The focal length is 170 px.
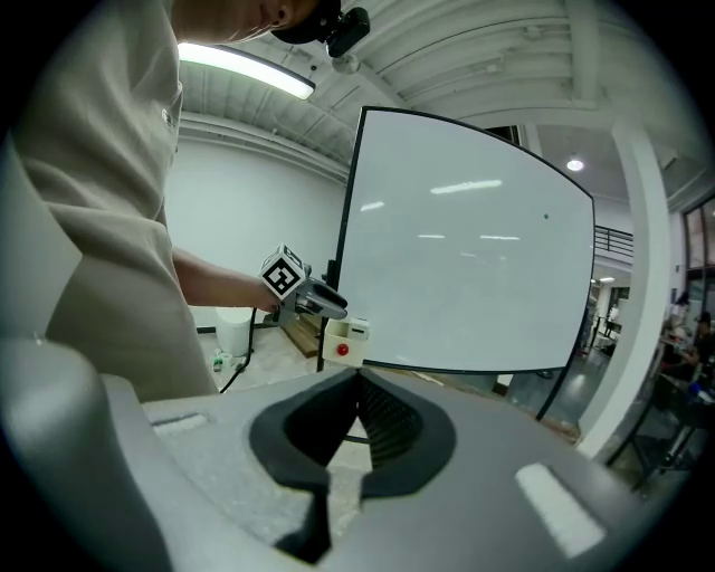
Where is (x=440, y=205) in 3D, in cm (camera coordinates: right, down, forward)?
(25.0, -24.2, 46.3)

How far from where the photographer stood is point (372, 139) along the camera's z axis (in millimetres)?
455

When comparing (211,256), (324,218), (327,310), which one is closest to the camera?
(327,310)

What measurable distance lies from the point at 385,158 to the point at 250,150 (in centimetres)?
237.4

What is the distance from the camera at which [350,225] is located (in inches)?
19.51

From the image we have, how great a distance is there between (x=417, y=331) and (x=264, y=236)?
2366 mm

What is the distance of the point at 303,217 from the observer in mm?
2469

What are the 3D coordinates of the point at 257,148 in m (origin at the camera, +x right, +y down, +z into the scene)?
(-1.363, -1.809, 1.676)

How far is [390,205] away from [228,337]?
1.946 metres

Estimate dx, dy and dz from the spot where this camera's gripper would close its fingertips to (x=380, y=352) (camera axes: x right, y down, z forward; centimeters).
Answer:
(7.6, 17.6, 42.4)

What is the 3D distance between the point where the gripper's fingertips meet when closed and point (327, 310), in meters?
0.243

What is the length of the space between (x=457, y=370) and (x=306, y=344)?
184.8 cm

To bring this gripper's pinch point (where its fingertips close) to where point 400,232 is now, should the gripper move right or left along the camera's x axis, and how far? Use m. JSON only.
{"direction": "right", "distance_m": 0.129}

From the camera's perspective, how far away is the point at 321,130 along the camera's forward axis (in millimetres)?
1787

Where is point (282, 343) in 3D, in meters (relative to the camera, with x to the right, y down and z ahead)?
(-1.028, 0.799, 2.046)

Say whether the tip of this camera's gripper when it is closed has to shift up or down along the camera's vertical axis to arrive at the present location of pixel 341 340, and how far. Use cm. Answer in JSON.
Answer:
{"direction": "down", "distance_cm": 9.6}

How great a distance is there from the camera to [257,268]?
2152 millimetres

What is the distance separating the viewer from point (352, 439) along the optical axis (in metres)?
0.562

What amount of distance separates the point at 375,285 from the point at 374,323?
122 millimetres

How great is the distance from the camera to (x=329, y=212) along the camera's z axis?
108.71 inches

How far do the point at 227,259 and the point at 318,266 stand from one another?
1418mm

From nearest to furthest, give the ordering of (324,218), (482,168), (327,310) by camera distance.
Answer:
(327,310)
(482,168)
(324,218)

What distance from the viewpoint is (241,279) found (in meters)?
0.288

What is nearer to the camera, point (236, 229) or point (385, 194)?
point (385, 194)

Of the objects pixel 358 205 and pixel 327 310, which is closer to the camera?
pixel 327 310

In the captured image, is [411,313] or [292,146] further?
[292,146]

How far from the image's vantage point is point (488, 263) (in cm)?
46.6
